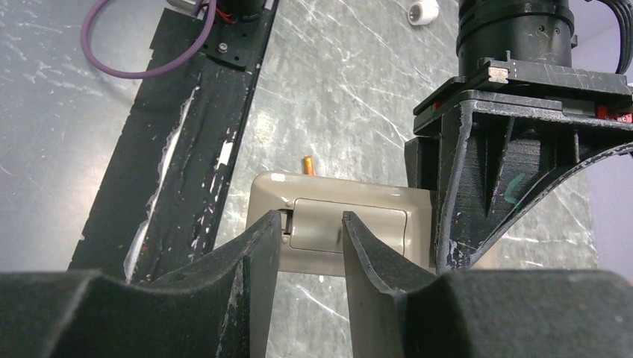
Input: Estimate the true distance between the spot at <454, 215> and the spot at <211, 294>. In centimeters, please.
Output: 12.2
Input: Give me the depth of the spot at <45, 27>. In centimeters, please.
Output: 34.9
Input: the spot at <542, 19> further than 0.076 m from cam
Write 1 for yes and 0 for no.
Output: 1
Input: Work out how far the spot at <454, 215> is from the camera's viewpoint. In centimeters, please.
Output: 15.1
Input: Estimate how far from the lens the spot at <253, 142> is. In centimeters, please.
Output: 41.1
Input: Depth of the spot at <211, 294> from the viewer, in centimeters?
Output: 6.1
